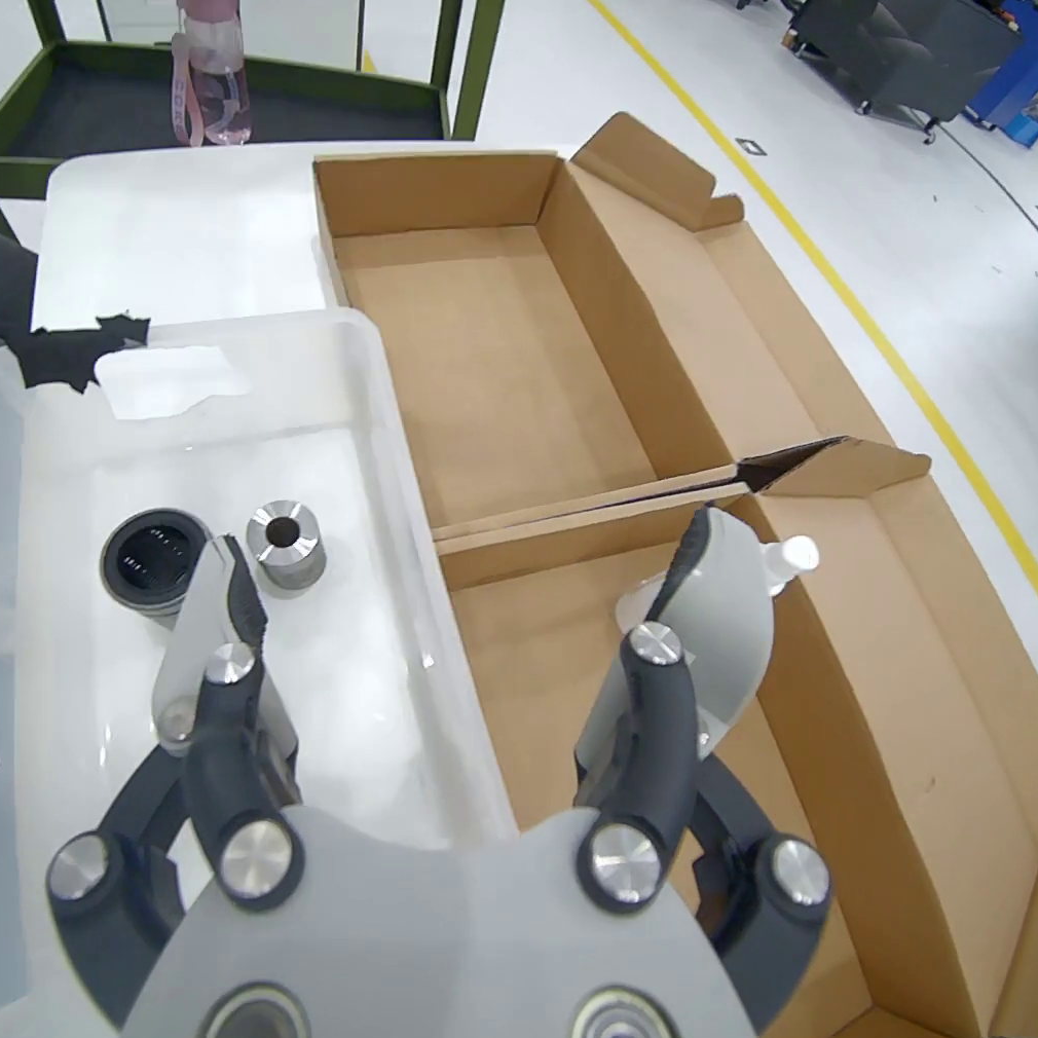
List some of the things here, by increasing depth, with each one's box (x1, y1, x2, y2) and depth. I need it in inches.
black round container: [100, 509, 210, 618]; 10.1 in
silver metal cylinder: [246, 501, 327, 590]; 10.9 in
pink water bottle: [172, 0, 252, 146]; 26.9 in

